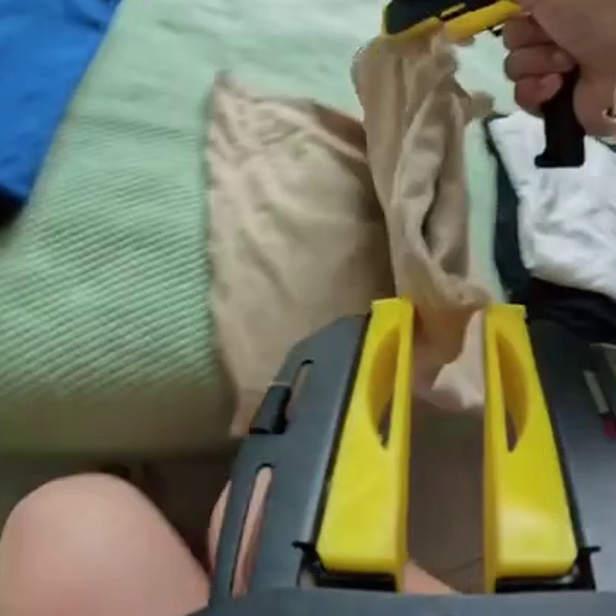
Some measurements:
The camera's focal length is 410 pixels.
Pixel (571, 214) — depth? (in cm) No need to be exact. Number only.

44

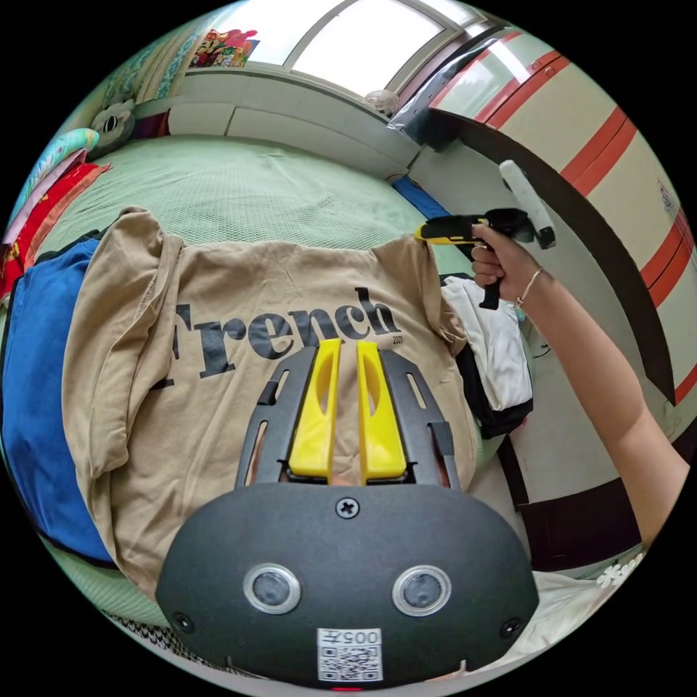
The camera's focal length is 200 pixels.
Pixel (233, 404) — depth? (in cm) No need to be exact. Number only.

18

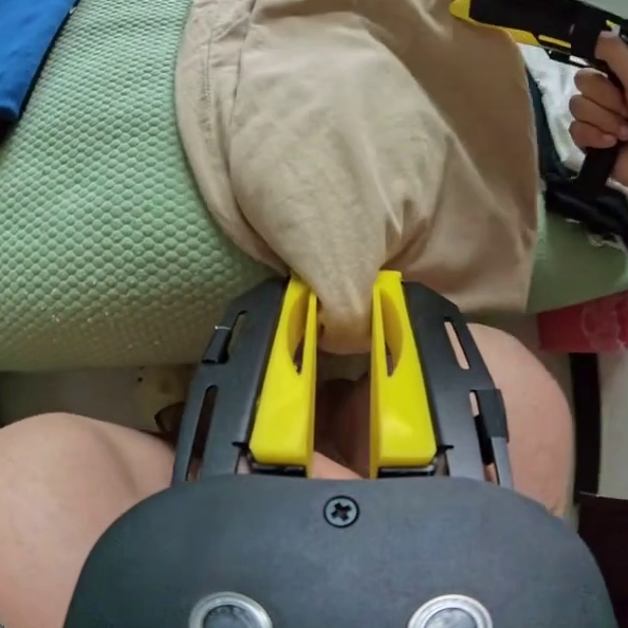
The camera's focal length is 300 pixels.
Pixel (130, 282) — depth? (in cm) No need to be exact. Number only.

16

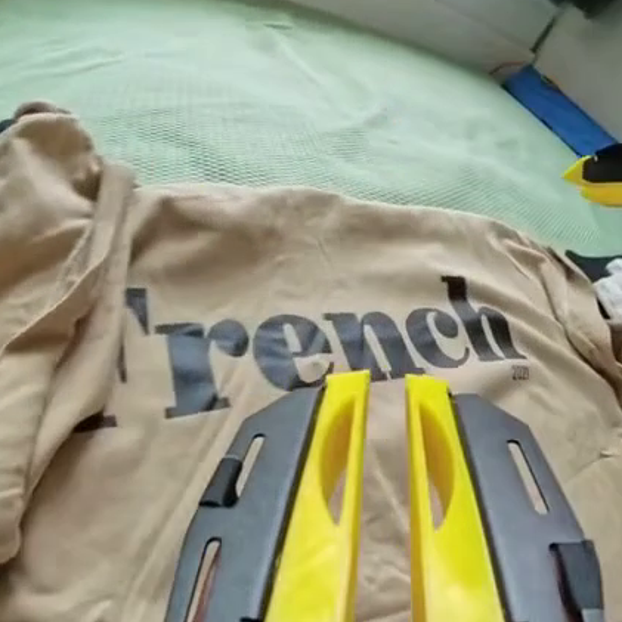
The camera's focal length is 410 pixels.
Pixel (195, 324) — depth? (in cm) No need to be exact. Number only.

27

